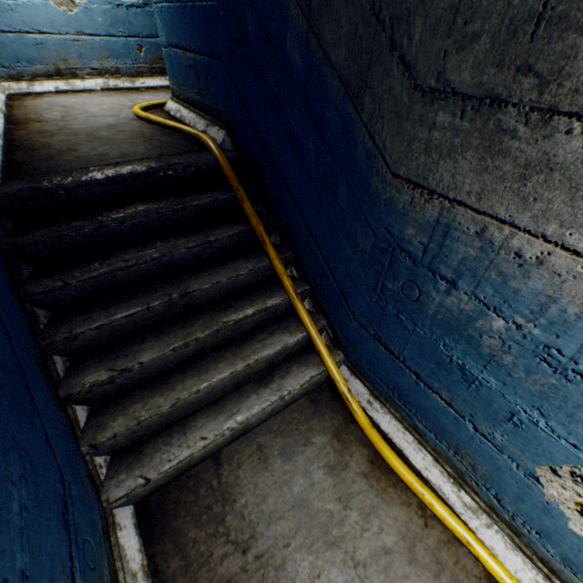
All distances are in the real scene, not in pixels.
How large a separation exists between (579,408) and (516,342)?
288 millimetres

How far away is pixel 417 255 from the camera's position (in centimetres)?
139

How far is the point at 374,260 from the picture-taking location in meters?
1.63

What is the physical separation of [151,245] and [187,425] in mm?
1222

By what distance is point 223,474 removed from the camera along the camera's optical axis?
182 cm

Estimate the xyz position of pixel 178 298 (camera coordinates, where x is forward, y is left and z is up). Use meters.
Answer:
(1.95, 0.76, -0.05)

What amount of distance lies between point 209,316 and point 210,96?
1962 mm

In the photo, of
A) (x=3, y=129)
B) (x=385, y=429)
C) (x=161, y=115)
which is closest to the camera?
(x=385, y=429)

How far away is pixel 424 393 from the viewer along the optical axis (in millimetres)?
1693

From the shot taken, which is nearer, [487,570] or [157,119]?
[487,570]

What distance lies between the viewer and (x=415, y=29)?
3.43 ft

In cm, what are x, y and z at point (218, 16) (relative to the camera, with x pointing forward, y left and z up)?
(203, 51, 191)

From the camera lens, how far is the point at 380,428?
2.05 metres

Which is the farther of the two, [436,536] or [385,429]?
[385,429]

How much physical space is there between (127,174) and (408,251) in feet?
6.39

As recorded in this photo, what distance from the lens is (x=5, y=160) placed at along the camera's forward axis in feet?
7.18

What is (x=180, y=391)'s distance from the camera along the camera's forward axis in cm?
181

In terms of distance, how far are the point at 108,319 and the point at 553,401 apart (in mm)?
2225

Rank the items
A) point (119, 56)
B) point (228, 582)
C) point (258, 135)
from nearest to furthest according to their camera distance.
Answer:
point (228, 582)
point (258, 135)
point (119, 56)

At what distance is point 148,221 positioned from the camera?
2.04 m

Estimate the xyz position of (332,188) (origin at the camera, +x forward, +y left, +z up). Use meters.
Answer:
(1.71, -0.24, 0.61)

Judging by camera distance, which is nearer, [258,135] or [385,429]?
[385,429]

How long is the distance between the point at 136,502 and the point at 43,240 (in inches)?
64.2
